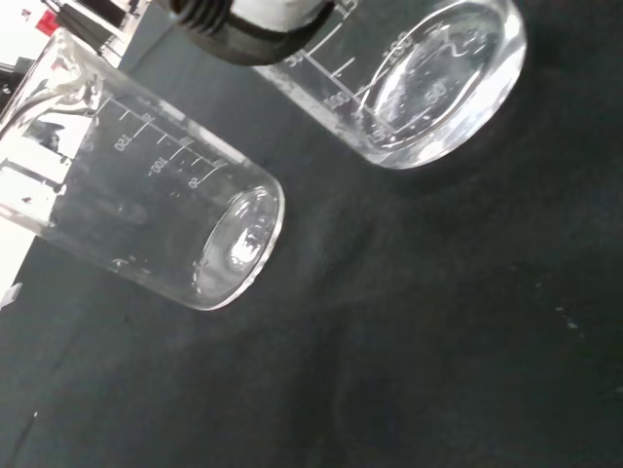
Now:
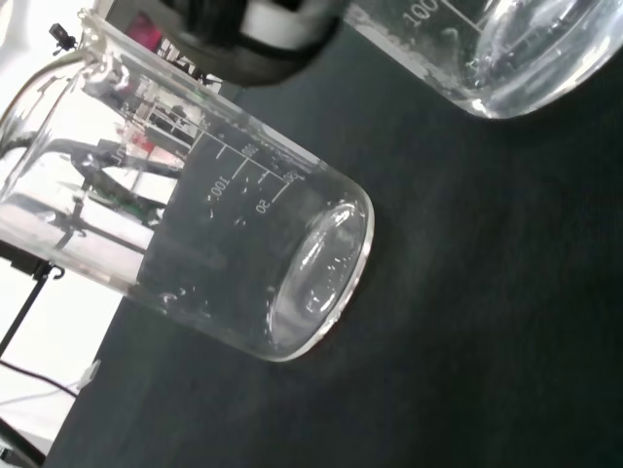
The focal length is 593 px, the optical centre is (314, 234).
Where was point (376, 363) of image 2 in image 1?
[277, 321]
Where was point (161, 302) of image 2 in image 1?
[113, 265]
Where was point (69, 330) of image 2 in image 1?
out of view
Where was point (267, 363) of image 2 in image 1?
[192, 310]
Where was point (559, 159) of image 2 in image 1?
[408, 197]
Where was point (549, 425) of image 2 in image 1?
[375, 372]
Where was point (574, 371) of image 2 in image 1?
[393, 342]
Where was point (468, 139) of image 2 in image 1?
[357, 161]
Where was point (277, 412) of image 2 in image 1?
[201, 350]
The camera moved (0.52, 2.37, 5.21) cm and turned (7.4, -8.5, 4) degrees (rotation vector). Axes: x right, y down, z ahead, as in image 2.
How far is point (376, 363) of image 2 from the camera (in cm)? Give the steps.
In image 1: (277, 321)
Lens distortion: small
Corrected for the turn = (277, 321) rotated by (-7.4, 8.5, -4) degrees = (375, 401)
Disparity in y = 401 − 363 = 38 px
Pixels from centre = 401 − 234 = 167 px
Depth = (focal length × move down − pixels from centre × move ahead) / disparity = (593 × 2.37 − 167 × 5.21) / 38 = (1405.41 − 870.07) / 38 = 535.34 / 38 = 14.1 cm
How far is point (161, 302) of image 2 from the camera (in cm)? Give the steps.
In image 1: (113, 265)
Lens distortion: small
Corrected for the turn = (113, 265) rotated by (-7.4, 8.5, -4) degrees = (210, 351)
Disparity in x = 210 − 161 = 49 px
Pixels from centre = 210 − 314 = -104 px
Depth = (focal length × move right − pixels from centre × move ahead) / disparity = (593 × 0.52 − (-104) × 5.21) / 49 = (308.36 − (-541.84)) / 49 = 850.2 / 49 = 17.4 cm
